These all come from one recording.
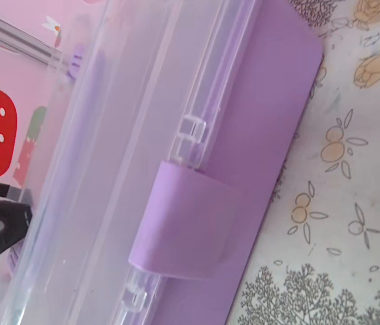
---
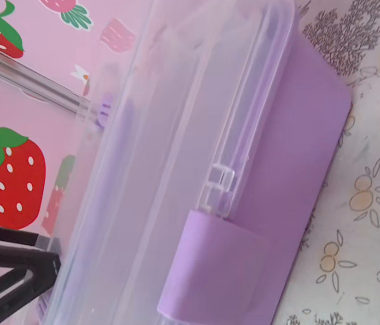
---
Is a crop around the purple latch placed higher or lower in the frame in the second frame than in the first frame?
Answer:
Lower
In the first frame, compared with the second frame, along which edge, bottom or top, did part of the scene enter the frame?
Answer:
Bottom
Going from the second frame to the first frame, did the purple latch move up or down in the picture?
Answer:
Up
